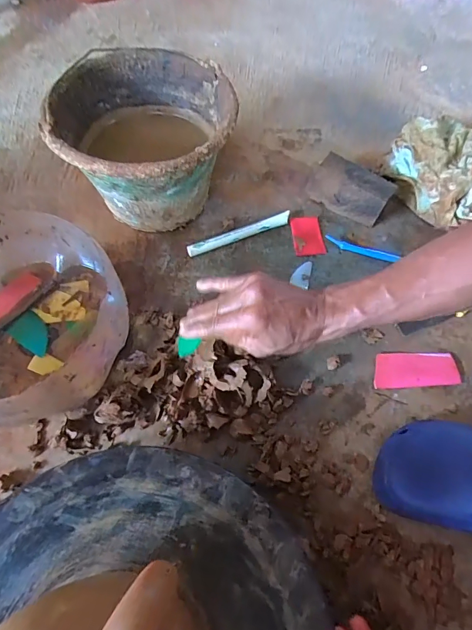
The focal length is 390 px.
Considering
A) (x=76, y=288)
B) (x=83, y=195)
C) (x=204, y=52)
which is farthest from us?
(x=204, y=52)

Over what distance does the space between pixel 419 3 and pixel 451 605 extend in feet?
4.045

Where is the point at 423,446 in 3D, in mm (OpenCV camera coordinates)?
(204, 143, 426)

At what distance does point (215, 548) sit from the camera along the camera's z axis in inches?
13.51

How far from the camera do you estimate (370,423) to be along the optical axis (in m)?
0.481

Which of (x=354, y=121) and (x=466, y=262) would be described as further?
(x=354, y=121)

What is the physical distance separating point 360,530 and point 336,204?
463 millimetres

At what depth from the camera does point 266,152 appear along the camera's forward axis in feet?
2.349

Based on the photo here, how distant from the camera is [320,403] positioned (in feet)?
1.621

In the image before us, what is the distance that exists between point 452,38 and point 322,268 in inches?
28.81

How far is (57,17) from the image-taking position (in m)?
0.988

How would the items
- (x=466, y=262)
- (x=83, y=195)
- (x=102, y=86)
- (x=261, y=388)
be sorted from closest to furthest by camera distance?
(x=466, y=262)
(x=261, y=388)
(x=102, y=86)
(x=83, y=195)

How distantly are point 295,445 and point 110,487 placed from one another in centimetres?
21.5

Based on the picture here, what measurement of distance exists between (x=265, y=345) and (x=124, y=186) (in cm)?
28.8

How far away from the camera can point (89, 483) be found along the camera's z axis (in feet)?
1.199

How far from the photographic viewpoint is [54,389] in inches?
15.33

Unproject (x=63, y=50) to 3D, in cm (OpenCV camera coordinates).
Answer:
(-39.4, -60.3, 89.4)

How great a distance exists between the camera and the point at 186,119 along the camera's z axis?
2.066ft

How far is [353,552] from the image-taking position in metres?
0.411

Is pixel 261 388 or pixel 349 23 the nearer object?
pixel 261 388

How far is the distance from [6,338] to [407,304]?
48.3 centimetres

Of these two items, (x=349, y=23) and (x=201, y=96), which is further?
(x=349, y=23)

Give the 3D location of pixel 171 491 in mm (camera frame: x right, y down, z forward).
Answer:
(-60, 163, 362)
